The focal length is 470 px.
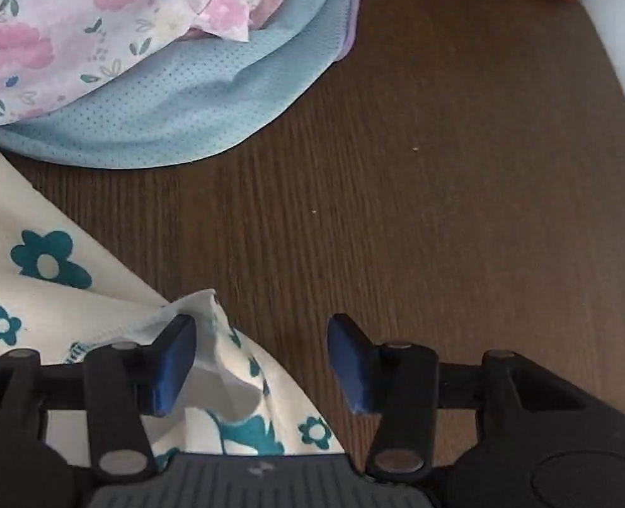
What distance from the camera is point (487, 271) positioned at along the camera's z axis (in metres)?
0.223

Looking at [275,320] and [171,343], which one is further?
[275,320]

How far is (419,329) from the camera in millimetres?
203

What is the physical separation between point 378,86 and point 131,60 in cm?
12.8

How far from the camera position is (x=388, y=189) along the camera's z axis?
8.40 inches

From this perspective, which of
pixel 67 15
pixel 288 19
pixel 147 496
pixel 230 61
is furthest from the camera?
pixel 288 19

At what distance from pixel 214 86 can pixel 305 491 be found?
0.542 ft

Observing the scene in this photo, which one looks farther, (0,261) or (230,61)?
(230,61)

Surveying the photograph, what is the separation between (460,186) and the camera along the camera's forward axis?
0.229 metres

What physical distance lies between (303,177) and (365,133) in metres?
0.041

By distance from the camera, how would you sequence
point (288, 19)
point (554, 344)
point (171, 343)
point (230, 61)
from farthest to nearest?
point (554, 344) > point (288, 19) > point (230, 61) > point (171, 343)

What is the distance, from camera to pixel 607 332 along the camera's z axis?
24.7 centimetres

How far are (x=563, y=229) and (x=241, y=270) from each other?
19.0 cm

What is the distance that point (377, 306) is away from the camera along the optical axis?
199 mm

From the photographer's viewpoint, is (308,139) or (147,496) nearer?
(147,496)

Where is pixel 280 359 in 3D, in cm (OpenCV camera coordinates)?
(-1.2, 4.1, 18.0)

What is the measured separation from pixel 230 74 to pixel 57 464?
0.547 ft

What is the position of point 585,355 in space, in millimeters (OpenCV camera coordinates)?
(160, 62, 237)

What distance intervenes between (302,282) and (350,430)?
65 millimetres

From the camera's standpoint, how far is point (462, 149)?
23.5cm

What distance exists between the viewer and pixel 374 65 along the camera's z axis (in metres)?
0.229

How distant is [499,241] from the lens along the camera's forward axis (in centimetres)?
23.0

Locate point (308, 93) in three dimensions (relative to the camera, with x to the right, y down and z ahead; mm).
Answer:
(-1, -75, 211)
